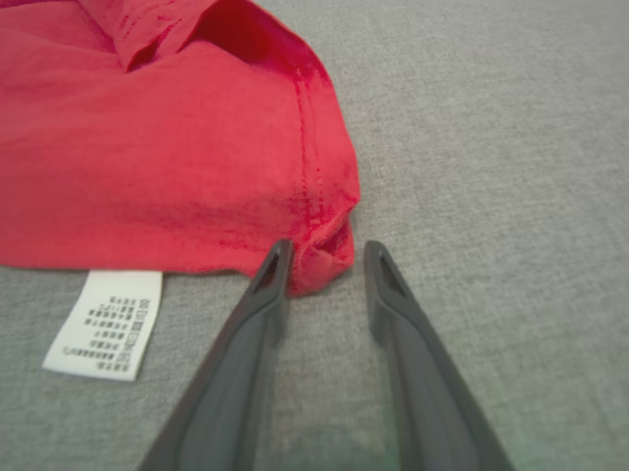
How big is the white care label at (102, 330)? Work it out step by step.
True size: about 3.1 cm
Endpoints: (87, 375), (123, 271)
Apparent size = sqrt((123 - 87)^2 + (375 - 271)^2) = 110 px
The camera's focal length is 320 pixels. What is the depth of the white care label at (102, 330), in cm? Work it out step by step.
Depth = focal length * true size / apparent size = 320 * 3.1 / 110 = 9.0 cm
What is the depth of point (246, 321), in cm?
7.5
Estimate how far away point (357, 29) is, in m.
0.184
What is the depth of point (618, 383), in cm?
7.7
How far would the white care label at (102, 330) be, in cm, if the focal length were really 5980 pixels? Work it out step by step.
Depth = focal length * true size / apparent size = 5980 * 3.1 / 110 = 168.5 cm
